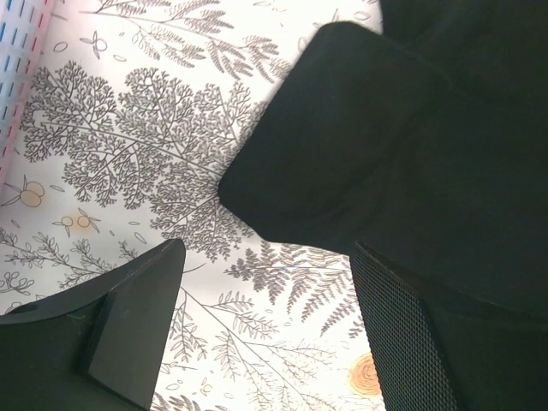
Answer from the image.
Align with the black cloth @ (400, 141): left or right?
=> Right
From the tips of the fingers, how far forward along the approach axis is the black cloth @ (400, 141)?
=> 3.2 in
